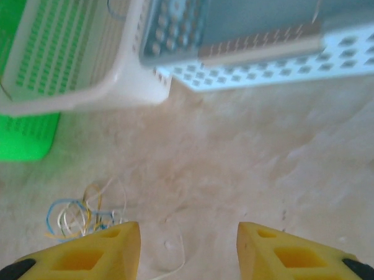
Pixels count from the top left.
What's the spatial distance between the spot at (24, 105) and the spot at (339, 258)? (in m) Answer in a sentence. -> I'd say 0.321 m.
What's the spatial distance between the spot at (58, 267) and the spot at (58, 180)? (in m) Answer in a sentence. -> I'd say 0.371 m.
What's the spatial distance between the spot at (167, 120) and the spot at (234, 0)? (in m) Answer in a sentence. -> I'd say 0.156 m.
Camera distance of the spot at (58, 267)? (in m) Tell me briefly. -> About 0.062 m from the camera.
